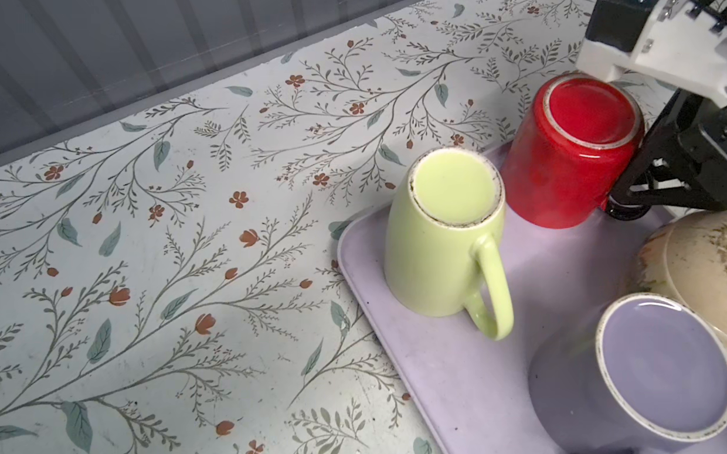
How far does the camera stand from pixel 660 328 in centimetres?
20.4

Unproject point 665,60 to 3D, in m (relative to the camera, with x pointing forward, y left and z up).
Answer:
(0.226, -0.179, 0.092)

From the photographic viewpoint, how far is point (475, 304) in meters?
0.283

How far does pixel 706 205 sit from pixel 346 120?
0.303 meters

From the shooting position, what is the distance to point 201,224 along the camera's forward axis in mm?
354

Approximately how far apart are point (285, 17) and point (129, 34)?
0.524 feet

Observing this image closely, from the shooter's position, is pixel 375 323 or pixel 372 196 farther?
pixel 372 196

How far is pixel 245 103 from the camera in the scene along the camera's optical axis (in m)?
0.423

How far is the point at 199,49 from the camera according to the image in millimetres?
455

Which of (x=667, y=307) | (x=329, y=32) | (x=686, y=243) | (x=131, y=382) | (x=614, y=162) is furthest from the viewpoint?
(x=329, y=32)

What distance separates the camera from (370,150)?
15.27 inches

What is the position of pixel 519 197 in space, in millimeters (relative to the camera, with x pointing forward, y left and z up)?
(326, -132, 23)

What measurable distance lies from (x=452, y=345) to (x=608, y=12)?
0.739 ft

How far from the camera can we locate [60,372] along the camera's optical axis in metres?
0.297

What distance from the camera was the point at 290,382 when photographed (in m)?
0.285

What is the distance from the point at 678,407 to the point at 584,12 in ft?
1.496

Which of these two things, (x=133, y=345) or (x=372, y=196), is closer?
(x=133, y=345)

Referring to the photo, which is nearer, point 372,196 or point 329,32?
point 372,196

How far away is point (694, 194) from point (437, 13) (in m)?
0.346

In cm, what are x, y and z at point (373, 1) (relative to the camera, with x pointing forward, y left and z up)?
(51.7, -1.5, 26.5)

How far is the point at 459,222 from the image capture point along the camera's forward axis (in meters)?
0.221

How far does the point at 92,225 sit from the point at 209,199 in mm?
97

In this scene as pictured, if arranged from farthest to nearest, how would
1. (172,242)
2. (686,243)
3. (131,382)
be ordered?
(172,242) > (131,382) > (686,243)
